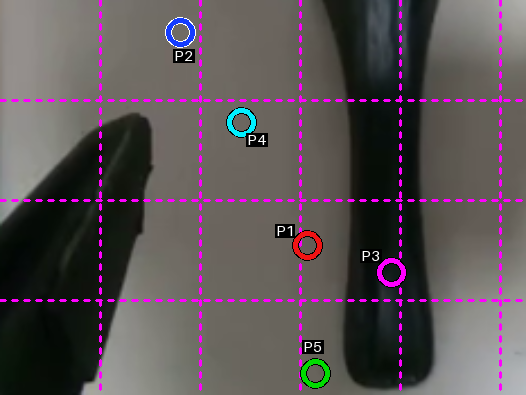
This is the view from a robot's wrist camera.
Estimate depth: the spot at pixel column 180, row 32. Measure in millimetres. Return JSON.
{"value_mm": 175}

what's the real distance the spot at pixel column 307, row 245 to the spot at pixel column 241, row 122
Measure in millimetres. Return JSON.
{"value_mm": 35}

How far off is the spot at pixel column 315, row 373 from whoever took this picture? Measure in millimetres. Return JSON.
{"value_mm": 171}

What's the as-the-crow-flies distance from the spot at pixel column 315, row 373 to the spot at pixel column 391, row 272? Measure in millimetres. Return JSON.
{"value_mm": 33}

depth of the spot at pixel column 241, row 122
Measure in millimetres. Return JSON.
{"value_mm": 174}

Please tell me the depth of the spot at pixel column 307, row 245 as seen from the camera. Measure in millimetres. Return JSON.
{"value_mm": 172}

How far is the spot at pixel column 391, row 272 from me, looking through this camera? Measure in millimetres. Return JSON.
{"value_mm": 159}

